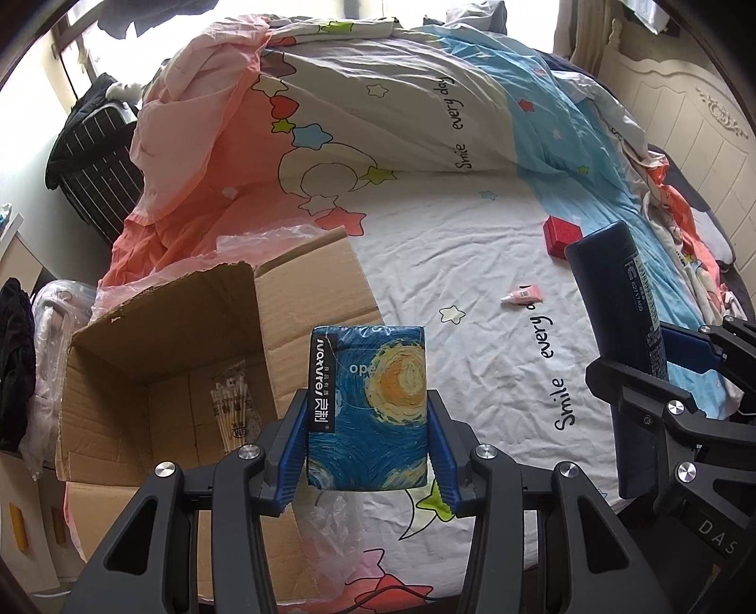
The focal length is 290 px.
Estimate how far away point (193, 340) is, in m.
0.282
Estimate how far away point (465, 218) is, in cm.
44.7
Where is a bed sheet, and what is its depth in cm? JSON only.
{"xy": [472, 292], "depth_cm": 37.9}
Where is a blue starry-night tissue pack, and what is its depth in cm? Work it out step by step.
Position in the image: (368, 402)
Opposite edges: (307, 409), (426, 409)
Apparent span = 426 - 307 = 119 px
Real span ≈ 4.4 cm
Depth = focal length · real span / apparent span = 290 · 4.4 / 119 = 10.7 cm
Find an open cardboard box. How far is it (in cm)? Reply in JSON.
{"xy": [160, 350], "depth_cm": 27.3}
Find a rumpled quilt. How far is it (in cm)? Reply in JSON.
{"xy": [378, 108], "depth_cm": 39.3}
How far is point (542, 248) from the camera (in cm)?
41.5
